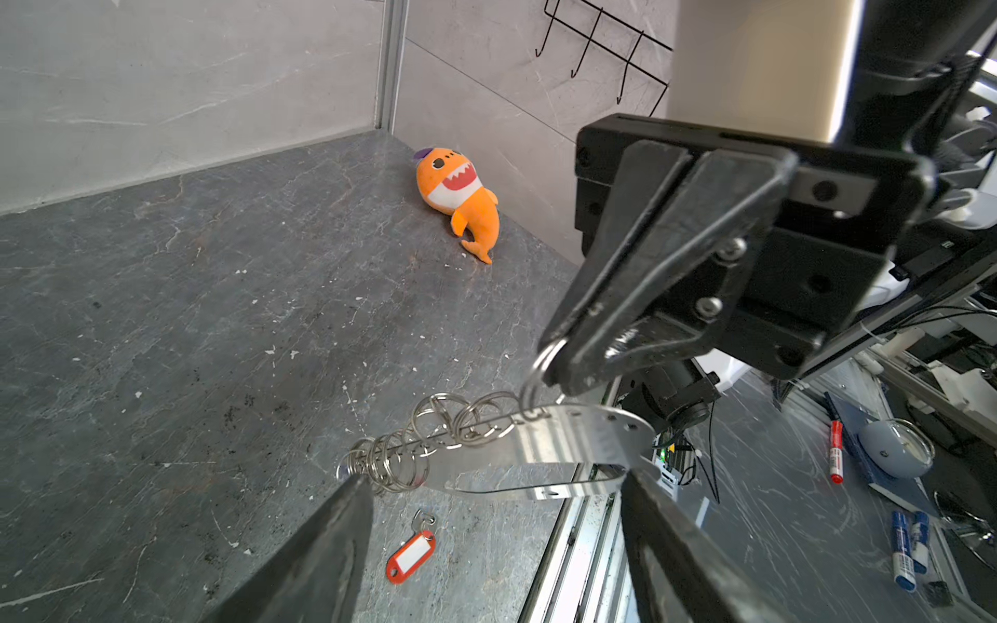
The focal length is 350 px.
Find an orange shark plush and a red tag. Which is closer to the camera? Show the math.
Orange shark plush: at (452, 189), depth ~ 63.4 cm
Red tag: at (417, 550), depth ~ 33.0 cm
Comparison: 33.0 < 63.4
Closer: red tag
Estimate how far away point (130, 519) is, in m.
0.283
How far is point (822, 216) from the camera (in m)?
0.108
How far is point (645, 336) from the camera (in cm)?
11.1
